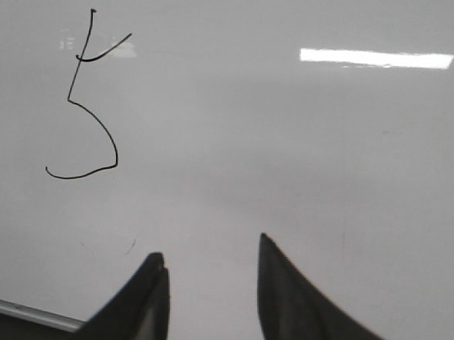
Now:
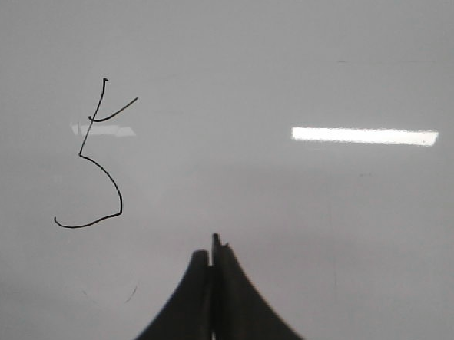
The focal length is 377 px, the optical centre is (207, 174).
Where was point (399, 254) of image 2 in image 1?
[418, 219]
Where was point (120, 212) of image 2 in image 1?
[115, 164]
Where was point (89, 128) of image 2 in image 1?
[77, 69]
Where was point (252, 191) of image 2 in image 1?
[260, 146]
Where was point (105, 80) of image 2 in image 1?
[93, 11]
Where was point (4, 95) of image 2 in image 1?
out of view
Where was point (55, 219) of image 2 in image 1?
[47, 169]
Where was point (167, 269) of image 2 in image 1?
[166, 225]
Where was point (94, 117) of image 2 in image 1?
[82, 56]
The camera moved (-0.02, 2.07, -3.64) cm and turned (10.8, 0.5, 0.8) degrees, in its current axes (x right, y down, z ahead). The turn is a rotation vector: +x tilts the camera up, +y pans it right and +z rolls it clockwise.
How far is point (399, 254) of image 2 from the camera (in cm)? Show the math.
Match in image 1: (418, 219)
Lens distortion: small
With the camera's turn undone = (418, 219) rotated by (-10.8, -0.5, -0.8) degrees = (423, 290)
Shift in y = 290 - 254 = 36 px
Pixels from centre = 290 - 174 = 116 px
Depth = (focal length × move down - pixels from centre × move ahead) / shift = (377 × 2.07 - 116 × (-3.64)) / 36 = (780.39 - (-422.24)) / 36 = 1202.63 / 36 = 33.4 cm
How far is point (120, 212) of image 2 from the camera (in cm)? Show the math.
Match in image 1: (115, 164)
Lens distortion: small
With the camera's turn undone = (115, 164) rotated by (-10.8, -0.5, -0.8) degrees = (111, 237)
Shift in y = 237 - 212 = 25 px
Pixels from centre = 237 - 174 = 63 px
Depth = (focal length × move down - pixels from centre × move ahead) / shift = (377 × 2.07 - 63 × (-3.64)) / 25 = (780.39 - (-229.32)) / 25 = 1009.71 / 25 = 40.4 cm
